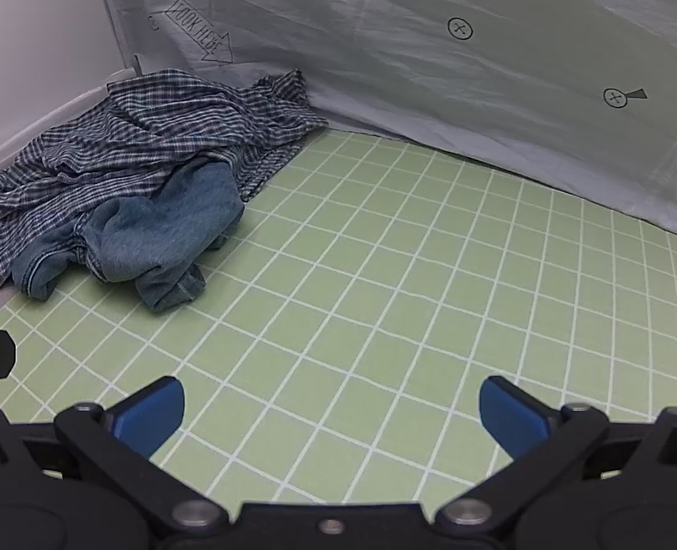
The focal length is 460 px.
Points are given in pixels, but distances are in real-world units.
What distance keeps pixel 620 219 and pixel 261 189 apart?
16.35 inches

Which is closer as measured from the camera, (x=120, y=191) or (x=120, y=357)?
(x=120, y=357)

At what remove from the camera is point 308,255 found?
0.421 metres

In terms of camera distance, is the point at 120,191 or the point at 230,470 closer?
the point at 230,470

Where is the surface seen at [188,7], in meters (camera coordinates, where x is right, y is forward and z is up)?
(-0.232, 0.598, 0.411)

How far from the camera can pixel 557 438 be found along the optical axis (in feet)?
0.241

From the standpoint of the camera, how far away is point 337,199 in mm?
484

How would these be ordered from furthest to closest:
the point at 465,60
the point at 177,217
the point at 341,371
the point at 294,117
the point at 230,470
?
the point at 294,117
the point at 465,60
the point at 177,217
the point at 341,371
the point at 230,470

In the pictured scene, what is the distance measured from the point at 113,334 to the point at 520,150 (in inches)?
19.12

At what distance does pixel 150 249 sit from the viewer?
0.352 metres

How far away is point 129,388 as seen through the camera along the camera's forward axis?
1.021ft

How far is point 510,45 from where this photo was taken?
1.440ft

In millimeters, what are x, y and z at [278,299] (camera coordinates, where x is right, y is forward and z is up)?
(-49, 379, -21)

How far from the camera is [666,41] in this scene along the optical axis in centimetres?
32.7

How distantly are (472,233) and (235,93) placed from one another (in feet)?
1.163

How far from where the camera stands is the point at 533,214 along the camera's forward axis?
0.465 meters

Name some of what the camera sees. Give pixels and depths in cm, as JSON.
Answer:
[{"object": "mat", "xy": [419, 282], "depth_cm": 39.3}]

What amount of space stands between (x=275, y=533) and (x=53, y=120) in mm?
685
